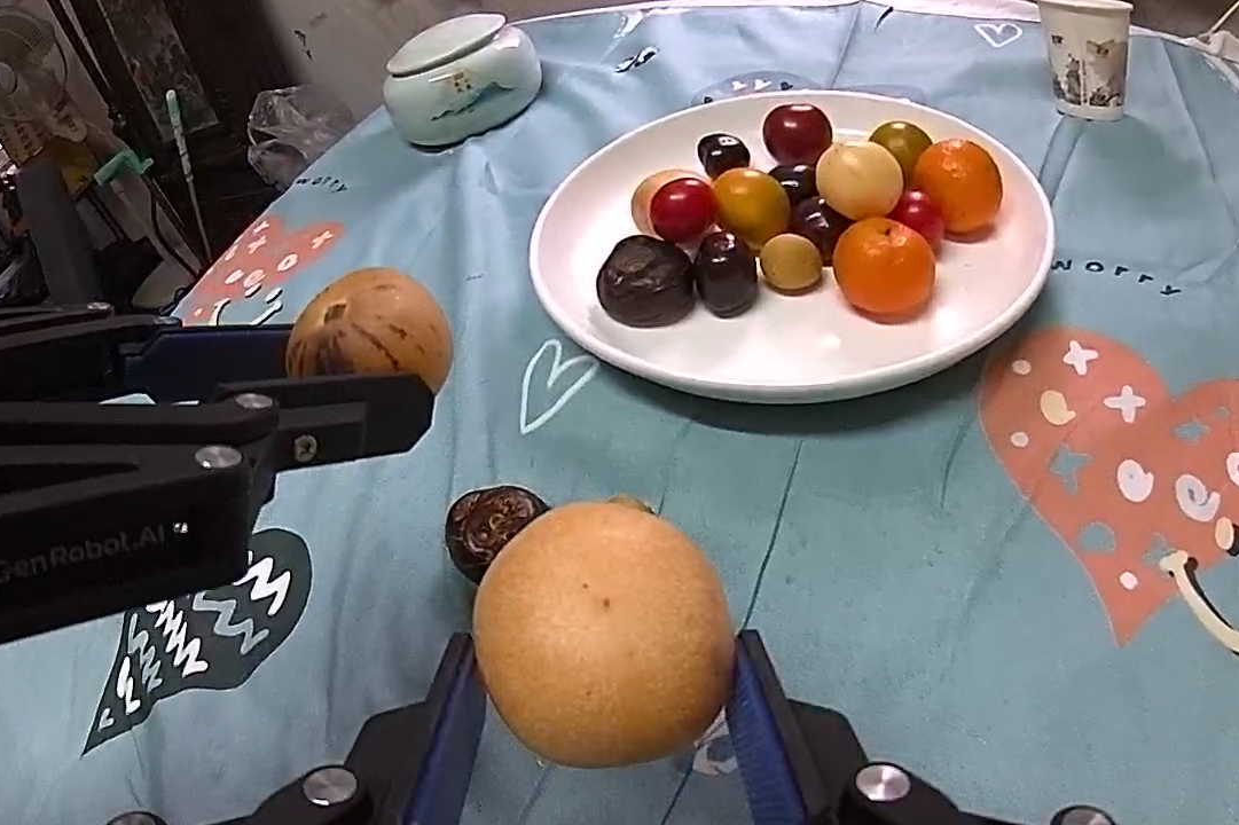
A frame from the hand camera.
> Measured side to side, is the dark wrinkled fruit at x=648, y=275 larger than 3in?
No
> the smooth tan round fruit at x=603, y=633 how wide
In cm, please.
4.0cm
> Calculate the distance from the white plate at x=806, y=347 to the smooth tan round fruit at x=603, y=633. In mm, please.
218mm
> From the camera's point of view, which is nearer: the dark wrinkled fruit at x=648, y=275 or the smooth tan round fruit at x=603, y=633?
The smooth tan round fruit
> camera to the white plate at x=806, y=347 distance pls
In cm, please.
28.5cm
